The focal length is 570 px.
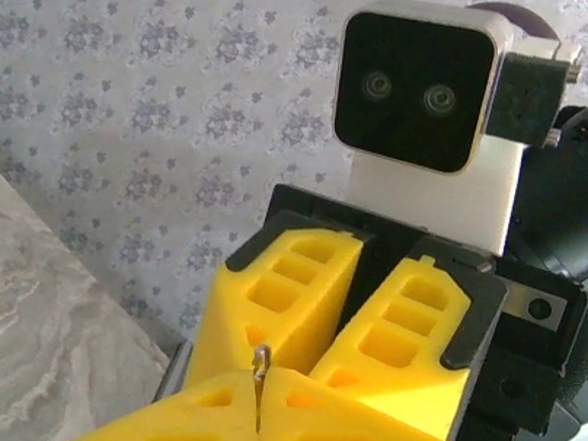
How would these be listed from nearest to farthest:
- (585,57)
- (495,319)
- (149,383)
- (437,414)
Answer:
1. (437,414)
2. (495,319)
3. (585,57)
4. (149,383)

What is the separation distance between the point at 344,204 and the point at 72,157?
0.574 metres

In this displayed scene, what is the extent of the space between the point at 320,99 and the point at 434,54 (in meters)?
0.482

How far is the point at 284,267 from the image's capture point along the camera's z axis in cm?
14.2

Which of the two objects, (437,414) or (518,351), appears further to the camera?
(518,351)

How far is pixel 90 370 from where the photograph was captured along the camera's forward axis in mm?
580

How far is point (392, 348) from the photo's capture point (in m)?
0.123

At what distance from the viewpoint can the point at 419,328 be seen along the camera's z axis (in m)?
0.130

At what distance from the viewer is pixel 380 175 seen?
178mm

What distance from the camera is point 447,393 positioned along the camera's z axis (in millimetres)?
114

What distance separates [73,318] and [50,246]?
0.088m

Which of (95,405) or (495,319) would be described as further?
(95,405)

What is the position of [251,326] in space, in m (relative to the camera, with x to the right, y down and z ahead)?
(-0.009, 0.022, 0.118)

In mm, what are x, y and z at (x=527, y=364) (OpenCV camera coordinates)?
(65, 40, 166)

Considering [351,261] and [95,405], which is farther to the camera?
[95,405]

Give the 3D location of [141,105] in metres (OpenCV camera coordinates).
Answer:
(-0.175, -0.132, 0.640)

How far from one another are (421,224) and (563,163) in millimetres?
79

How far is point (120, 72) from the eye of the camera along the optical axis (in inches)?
24.66

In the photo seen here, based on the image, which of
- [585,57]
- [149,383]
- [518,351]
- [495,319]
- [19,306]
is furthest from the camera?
[149,383]

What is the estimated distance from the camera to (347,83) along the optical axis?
0.532ft

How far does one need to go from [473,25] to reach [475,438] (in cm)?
11.2

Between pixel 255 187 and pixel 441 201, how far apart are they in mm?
503

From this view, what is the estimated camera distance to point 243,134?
64.5cm
